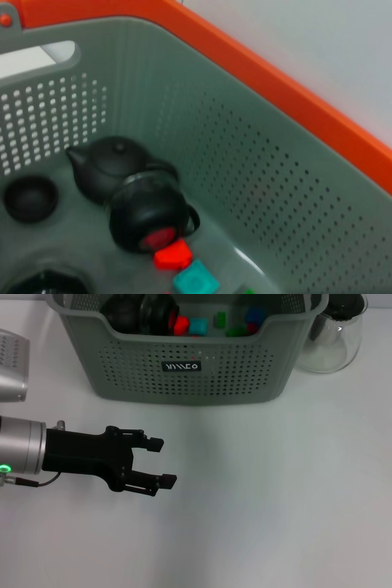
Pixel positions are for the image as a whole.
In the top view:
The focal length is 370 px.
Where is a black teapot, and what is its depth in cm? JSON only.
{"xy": [107, 166], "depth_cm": 36.1}
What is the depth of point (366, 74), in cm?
26.1
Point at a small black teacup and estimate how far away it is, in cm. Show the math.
Position in the image: (30, 197)
Edges: (30, 176), (30, 223)
Size in pixels = 223 − 176 = 47 px
Actual size ≈ 4.7 cm
Depth = focal length × actual size ÷ size in pixels = 370 × 4.7 ÷ 47 = 37.0 cm
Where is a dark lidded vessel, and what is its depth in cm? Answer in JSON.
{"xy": [152, 214], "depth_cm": 31.7}
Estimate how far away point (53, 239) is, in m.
0.353
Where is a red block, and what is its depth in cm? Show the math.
Position in the image: (172, 254)
Edges: (156, 267), (189, 250)
Size in pixels = √((189 − 156)² + (267 − 250)²) = 37 px
Actual size ≈ 3.6 cm
Depth = focal length × actual size ÷ size in pixels = 370 × 3.6 ÷ 37 = 36.0 cm
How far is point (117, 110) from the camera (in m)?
0.398
